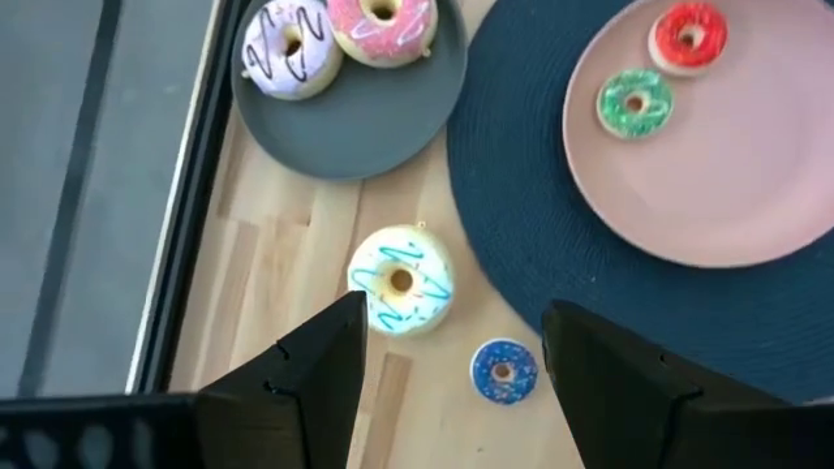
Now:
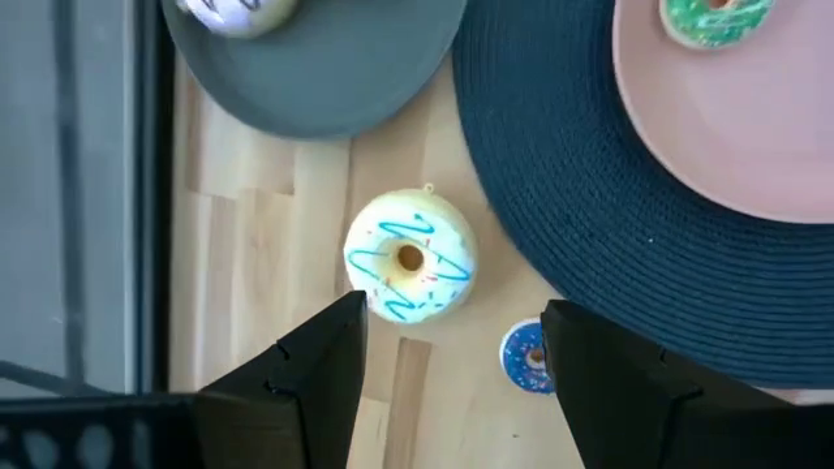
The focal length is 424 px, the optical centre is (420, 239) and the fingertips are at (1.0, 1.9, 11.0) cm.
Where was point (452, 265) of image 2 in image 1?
[436, 286]
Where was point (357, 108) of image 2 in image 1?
[370, 160]
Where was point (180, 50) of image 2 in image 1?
[237, 106]
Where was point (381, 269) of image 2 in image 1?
[377, 286]
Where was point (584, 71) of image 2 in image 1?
[543, 148]
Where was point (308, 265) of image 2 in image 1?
[312, 286]
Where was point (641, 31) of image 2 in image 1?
[584, 123]
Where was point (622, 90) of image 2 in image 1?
[568, 161]
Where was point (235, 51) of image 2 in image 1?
[279, 110]
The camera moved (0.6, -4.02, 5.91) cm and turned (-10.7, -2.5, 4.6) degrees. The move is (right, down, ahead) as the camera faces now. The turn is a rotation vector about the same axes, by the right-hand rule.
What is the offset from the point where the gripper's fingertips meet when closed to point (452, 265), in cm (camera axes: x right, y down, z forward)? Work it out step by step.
Match in image 1: (436, 286)
Lens distortion: small
Without the rotation = (436, 286) rotated by (10.7, 2.5, -4.6) degrees = (455, 204)
Shift in y = 204 - 265 = -61 px
Pixels from centre = 204 - 239 = -35 px
Depth = (focal length · move down - pixels from centre · move ahead) / shift = (424 · (-4.02) - (-35) · 5.91) / (-61) = (-1704.48 - (-206.85)) / (-61) = -1497.63 / (-61) = 24.6 cm
Right of the camera = (x - centre x) · depth / focal length = (452 - 420) · 24.6 / 424 = 1.9 cm
Down from the camera = (y - centre y) · depth / focal length = (265 - 239) · 24.6 / 424 = 1.5 cm
Offset = (right, down, depth) - fingertips = (1.9, 1.5, 24.6) - (1.0, 1.9, 11.0) = (0.9, -0.4, 13.6) cm
Between the fingers? no
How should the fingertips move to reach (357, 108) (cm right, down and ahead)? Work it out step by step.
Match in image 1: (370, 160)
Lens distortion: small
Without the rotation = (370, 160) rotated by (10.7, 2.5, -4.6) degrees = (377, 79)
Shift in y = 79 - 108 = -29 px
Pixels from centre = 79 - 239 = -160 px
Depth = (focal length · move down - pixels from centre · move ahead) / shift = (424 · (-4.02) - (-160) · 5.91) / (-29) = (-1704.48 - (-945.6)) / (-29) = -758.88 / (-29) = 26.2 cm
Right of the camera = (x - centre x) · depth / focal length = (357 - 420) · 26.2 / 424 = -3.9 cm
Down from the camera = (y - centre y) · depth / focal length = (108 - 239) · 26.2 / 424 = -8.1 cm
Offset = (right, down, depth) - fingertips = (-3.9, -8.1, 26.2) - (1.0, 1.9, 11.0) = (-4.9, -10.0, 15.2) cm
Between the fingers? no
